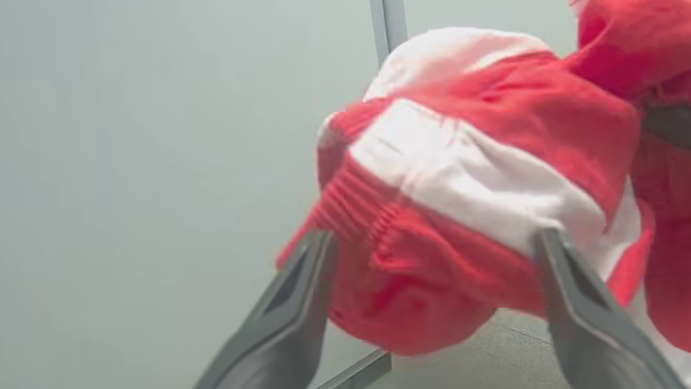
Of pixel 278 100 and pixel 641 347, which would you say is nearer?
pixel 641 347

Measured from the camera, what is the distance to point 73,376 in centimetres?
64.9

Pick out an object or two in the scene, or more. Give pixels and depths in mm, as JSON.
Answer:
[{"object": "shorts", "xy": [444, 176], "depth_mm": 102}]

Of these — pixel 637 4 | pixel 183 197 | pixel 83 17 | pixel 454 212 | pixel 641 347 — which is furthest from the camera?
pixel 183 197

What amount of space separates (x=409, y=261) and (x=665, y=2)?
0.104m

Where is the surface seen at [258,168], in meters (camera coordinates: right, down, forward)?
(-0.120, -0.037, 0.740)

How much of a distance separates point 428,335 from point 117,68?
23.39 inches

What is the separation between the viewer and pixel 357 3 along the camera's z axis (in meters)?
0.786

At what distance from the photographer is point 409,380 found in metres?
0.616

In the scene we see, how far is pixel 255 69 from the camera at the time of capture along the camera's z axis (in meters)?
0.708

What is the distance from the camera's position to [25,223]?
1.934 feet

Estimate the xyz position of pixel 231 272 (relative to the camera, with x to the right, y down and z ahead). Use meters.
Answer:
(-0.156, 0.108, 0.746)

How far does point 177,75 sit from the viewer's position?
651 millimetres

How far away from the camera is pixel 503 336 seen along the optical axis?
0.490m

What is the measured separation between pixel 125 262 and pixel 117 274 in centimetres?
1.6

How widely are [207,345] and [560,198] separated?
0.712 meters

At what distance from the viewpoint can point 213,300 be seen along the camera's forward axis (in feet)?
2.418

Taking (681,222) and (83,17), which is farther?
(83,17)
